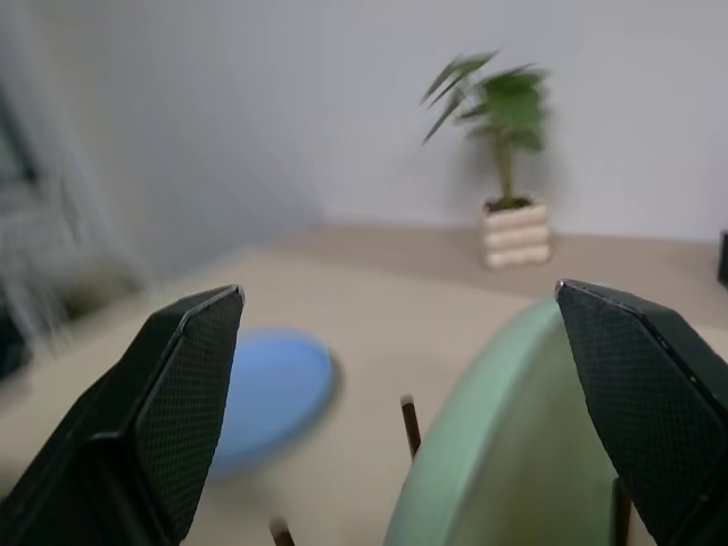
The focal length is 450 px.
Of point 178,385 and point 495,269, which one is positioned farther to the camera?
point 495,269

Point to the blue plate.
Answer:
(269, 394)

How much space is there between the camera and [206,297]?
91 mm

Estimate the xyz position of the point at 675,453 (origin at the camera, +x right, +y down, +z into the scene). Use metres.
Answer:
(0.046, 0.026, 0.065)

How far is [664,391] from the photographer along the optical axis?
0.219ft

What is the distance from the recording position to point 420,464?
0.338 feet

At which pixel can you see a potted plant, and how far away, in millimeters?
(505,171), 606 millimeters

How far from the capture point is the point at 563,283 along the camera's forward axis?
0.100 m

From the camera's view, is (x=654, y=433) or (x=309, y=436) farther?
(x=309, y=436)

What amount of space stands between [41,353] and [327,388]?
0.497m

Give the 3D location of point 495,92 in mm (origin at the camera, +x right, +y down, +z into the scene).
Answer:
(171, -225, 555)

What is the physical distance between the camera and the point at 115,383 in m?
0.062

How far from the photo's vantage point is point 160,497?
0.062 m

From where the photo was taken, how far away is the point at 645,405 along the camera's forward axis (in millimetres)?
71

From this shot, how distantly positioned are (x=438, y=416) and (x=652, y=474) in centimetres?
4.9

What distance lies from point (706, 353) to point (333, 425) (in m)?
0.357

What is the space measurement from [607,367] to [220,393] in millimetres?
73

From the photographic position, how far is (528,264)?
0.611m
